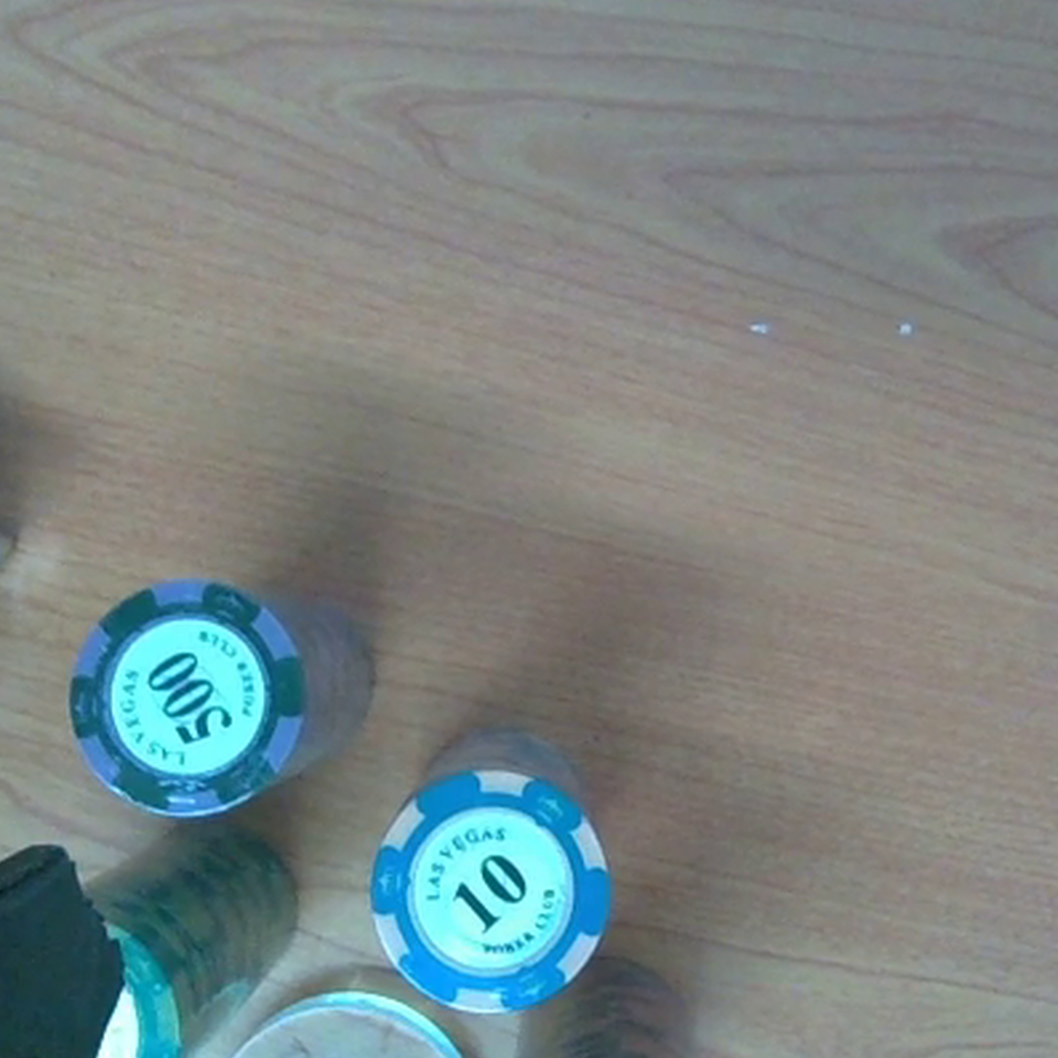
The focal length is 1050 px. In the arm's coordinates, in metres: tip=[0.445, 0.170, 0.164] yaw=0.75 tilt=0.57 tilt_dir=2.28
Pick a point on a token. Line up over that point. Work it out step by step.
Token: pixel (491, 894)
Where the gripper would land: (582, 788)
Gap right in the picture ≈ -0.016 m
Gap up in the picture ≈ -0.017 m
Picture right, in the arm's axes = (cos(yaw), sin(yaw)) = (cos(0.75), sin(0.75)) = (0.732, 0.682)
Picture up, in the arm's axes = (-sin(yaw), cos(yaw)) = (-0.682, 0.732)
Move = gap right · picture right + gap up · picture up = -0.016 · (0.732, 0.682) + (-0.017) · (-0.682, 0.732) = (0.000, -0.023) m
Target = tip + move = (0.445, 0.170) + (0.000, -0.023) = (0.445, 0.147) m
Distance to move = √(0.000² + (-0.023)²) = 0.023 m
Lined up before moving (within 0.02 m)? 0.023 ≥ 0.02, so no
